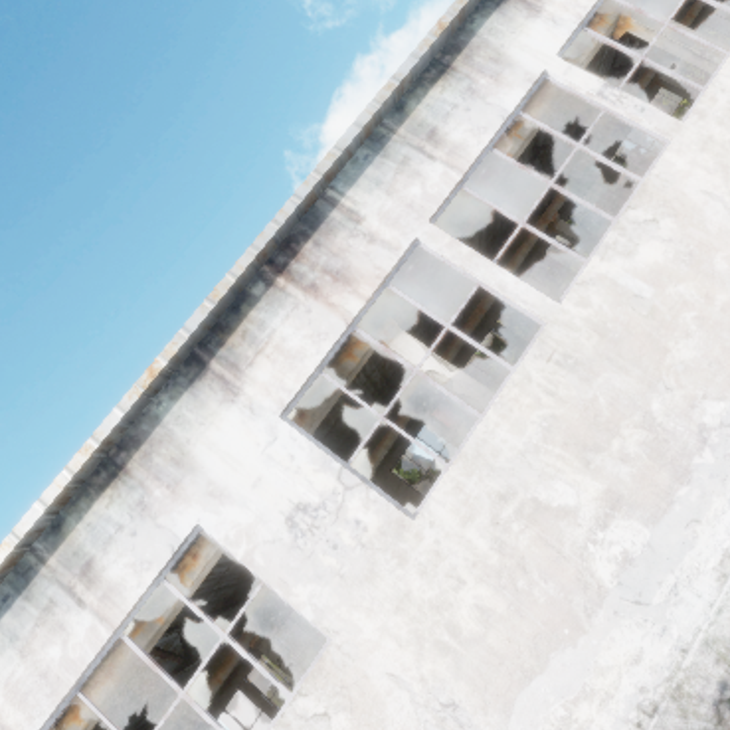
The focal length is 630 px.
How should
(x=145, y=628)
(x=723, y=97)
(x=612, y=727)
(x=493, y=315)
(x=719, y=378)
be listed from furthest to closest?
(x=493, y=315), (x=145, y=628), (x=723, y=97), (x=719, y=378), (x=612, y=727)

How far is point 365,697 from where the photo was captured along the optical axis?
30.7 ft

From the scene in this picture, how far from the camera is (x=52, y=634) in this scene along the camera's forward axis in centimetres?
1014

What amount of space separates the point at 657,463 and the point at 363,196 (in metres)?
6.43

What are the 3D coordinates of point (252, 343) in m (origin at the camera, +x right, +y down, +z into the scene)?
(-1.84, -0.42, 10.65)

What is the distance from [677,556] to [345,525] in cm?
480

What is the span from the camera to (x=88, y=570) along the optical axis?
1026 centimetres

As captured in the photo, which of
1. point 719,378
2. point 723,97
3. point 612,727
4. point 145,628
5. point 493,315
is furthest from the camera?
point 493,315

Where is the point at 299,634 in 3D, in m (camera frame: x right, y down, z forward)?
(-3.31, 13.87, 35.59)

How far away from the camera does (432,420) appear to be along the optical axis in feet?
82.9

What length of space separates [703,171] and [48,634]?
12645 mm

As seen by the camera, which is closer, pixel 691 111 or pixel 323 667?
pixel 323 667

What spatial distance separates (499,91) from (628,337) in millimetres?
5022

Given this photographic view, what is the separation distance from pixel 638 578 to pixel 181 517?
6.79 meters

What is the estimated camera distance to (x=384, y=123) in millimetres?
11165

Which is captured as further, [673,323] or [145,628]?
[145,628]

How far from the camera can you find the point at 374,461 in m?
25.3

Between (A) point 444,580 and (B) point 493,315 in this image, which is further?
(B) point 493,315

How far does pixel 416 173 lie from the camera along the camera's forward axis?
10883mm

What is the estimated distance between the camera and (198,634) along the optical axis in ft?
73.4

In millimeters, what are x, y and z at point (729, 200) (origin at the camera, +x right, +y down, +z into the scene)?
(6129, -2780, 10021)

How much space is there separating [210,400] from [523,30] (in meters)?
8.81

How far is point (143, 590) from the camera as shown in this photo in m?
10.1
